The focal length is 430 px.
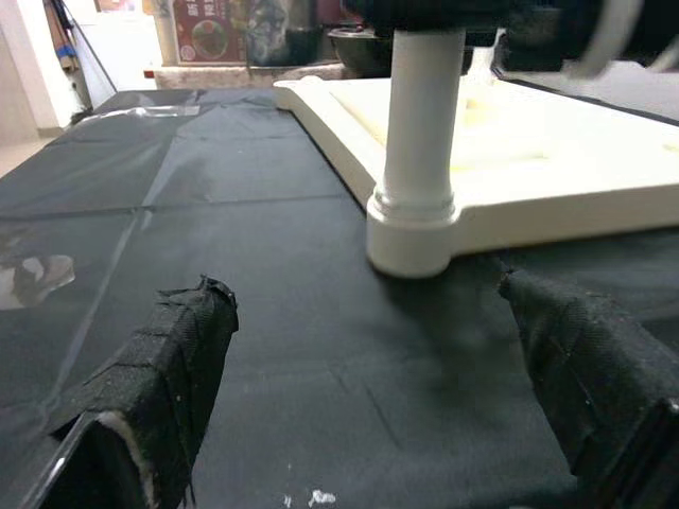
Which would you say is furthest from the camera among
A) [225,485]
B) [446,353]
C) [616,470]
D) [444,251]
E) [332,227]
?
[332,227]

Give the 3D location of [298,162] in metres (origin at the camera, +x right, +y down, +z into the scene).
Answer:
(-0.043, -0.094, 0.436)

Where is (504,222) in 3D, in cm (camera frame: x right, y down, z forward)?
(10.3, -2.1, 26.9)

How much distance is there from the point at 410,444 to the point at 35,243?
0.28 metres

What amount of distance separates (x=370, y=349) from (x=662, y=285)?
181 mm

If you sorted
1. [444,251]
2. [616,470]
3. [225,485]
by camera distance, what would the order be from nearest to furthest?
[616,470] < [225,485] < [444,251]

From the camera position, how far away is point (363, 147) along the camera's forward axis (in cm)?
36.6

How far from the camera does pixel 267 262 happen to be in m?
0.27

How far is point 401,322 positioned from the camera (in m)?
0.22

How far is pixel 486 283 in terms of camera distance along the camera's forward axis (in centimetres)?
24.7

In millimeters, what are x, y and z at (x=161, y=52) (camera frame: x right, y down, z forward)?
(-467, -530, 1109)

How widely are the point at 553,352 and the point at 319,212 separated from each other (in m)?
0.26

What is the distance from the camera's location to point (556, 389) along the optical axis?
3.18 inches

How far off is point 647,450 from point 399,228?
0.597 ft

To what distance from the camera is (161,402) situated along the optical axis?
0.07 m

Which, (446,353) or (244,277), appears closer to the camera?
(446,353)

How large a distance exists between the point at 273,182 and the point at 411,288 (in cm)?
19.6

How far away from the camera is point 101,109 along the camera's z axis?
2.118ft

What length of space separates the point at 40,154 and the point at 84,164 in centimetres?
7.4

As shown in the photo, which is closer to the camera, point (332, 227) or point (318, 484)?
point (318, 484)

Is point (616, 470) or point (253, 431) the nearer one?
point (616, 470)

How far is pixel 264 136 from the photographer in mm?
522

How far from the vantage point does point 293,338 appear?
205 mm
